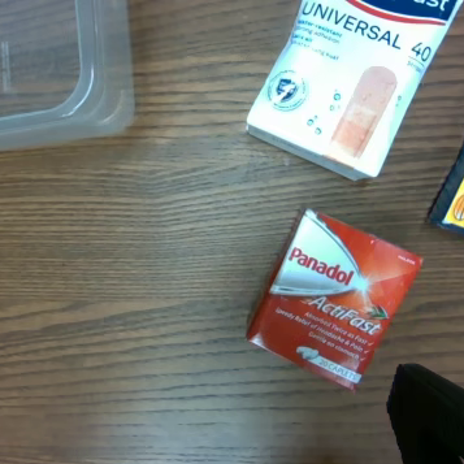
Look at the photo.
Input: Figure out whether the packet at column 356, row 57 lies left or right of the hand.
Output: right
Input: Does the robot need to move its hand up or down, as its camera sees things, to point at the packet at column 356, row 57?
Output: up
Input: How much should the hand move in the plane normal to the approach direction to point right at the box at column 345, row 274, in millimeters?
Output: right 91, then down 50
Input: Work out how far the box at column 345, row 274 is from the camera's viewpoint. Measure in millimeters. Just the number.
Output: 239
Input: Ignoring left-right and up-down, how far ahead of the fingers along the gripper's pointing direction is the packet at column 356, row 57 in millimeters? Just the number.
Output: 167
